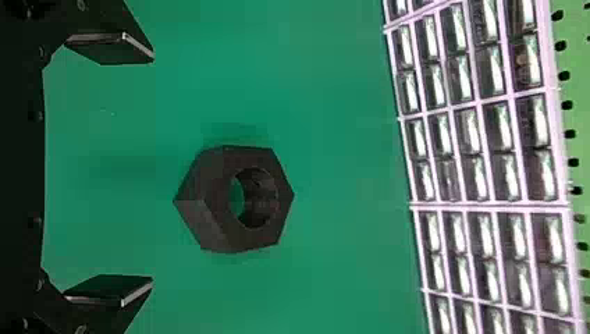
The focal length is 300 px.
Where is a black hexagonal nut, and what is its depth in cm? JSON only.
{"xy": [213, 208], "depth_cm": 22.2}
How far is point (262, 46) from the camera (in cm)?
33.8
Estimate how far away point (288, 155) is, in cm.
35.3
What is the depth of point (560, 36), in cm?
49.9
